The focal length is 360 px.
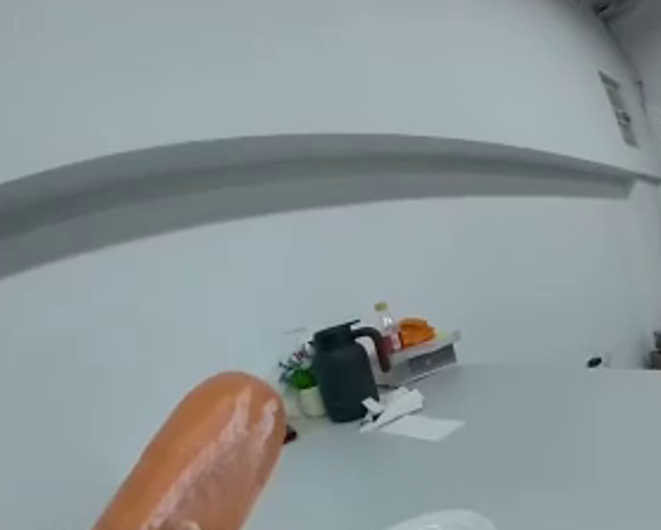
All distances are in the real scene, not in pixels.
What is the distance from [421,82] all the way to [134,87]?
0.886 metres

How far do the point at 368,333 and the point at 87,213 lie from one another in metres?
0.765

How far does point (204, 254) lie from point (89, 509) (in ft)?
2.368

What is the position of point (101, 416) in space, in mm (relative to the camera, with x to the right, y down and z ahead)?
(-569, 336, 749)

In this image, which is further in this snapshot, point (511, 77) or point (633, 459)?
point (511, 77)

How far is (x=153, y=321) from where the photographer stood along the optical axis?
860mm

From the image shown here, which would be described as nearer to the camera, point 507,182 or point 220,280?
point 220,280

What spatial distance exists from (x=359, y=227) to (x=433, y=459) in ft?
2.652

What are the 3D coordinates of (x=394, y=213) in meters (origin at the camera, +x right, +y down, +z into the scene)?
(0.213, -0.176, 1.231)

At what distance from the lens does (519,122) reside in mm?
1447

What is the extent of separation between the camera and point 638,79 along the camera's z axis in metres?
2.478

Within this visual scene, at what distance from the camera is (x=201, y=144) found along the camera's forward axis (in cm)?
87.3

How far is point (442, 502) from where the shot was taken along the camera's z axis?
1.128 ft

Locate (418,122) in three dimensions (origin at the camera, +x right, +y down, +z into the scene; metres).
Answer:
(0.277, -0.468, 1.173)

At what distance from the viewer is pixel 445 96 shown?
4.162ft

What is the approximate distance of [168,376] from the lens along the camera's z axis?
2.750ft

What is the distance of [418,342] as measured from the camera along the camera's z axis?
101.2 centimetres

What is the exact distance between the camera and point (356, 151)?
1.165m

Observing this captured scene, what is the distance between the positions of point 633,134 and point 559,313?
1.750 metres

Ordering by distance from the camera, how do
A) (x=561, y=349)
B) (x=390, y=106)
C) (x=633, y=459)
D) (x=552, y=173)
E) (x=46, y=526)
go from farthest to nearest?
(x=552, y=173), (x=561, y=349), (x=390, y=106), (x=46, y=526), (x=633, y=459)

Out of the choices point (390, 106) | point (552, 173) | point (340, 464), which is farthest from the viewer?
point (552, 173)

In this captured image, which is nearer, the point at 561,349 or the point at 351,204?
the point at 351,204

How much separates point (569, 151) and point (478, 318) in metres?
1.029
